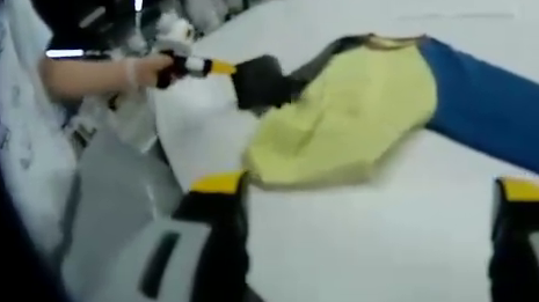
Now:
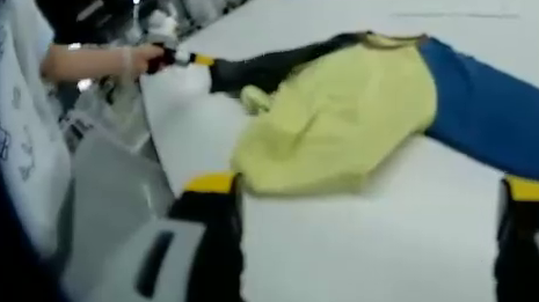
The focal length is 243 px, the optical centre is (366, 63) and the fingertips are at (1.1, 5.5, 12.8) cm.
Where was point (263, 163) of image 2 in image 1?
[272, 158]
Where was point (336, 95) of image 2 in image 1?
[342, 94]
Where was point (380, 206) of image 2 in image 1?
[385, 198]
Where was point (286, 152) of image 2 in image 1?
[294, 147]
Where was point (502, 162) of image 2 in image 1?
[501, 152]
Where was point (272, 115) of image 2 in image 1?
[281, 113]
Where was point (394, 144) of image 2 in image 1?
[397, 137]
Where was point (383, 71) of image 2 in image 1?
[385, 70]
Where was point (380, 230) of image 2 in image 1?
[385, 219]
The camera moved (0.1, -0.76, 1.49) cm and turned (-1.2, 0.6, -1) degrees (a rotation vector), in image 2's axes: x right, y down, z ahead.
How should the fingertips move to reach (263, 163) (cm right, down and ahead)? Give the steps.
Match in image 1: (272, 158)
Lens distortion: too large to triangulate
Depth ≈ 25.0 cm
Right of the camera ≈ -12.0 cm
Down from the camera ≈ 11.7 cm
From the fingertips = (right, down, depth) - fingertips = (-12.0, 11.7, 25.0) - (1.1, 5.5, 12.8) = (-13.1, 6.2, 12.2) cm
Between the fingers? no
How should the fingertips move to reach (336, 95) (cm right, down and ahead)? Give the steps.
Match in image 1: (342, 94)
Lens distortion: small
Corrected for the turn = (342, 94) rotated by (1.2, -0.6, 1) degrees = (339, 88)
Shift in y = 88 - 95 = -7 px, too small to triangulate
Depth ≈ 34.5 cm
Right of the camera = (x - centre x) × depth / focal length = (336 - 366) × 34.5 / 243 = -4.3 cm
Down from the camera = (y - centre y) × depth / focal length = (95 - 63) × 34.5 / 243 = 4.5 cm
From the fingertips = (right, down, depth) - fingertips = (-4.3, 4.5, 34.5) - (1.1, 5.5, 12.8) = (-5.4, -1.0, 21.7) cm
Between the fingers? no
